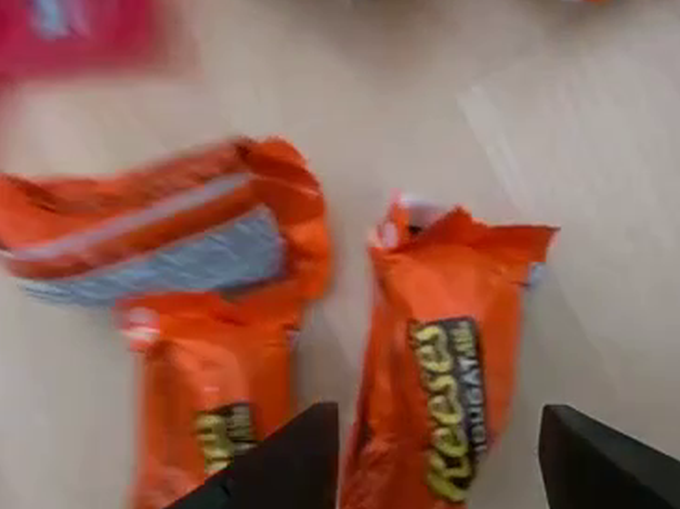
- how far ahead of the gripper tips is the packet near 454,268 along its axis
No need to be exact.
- 0.01 m
